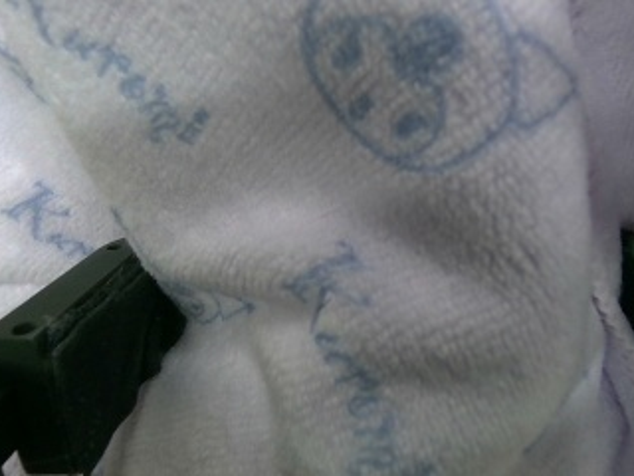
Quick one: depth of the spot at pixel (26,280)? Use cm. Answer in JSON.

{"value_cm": 8.5}

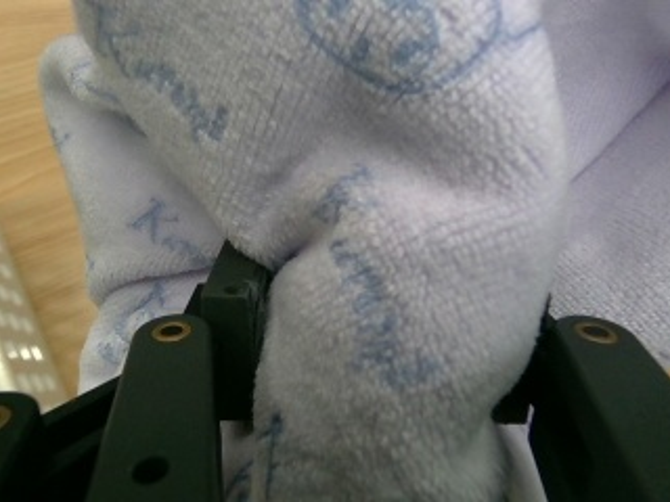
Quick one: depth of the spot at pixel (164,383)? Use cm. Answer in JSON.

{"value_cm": 6.1}

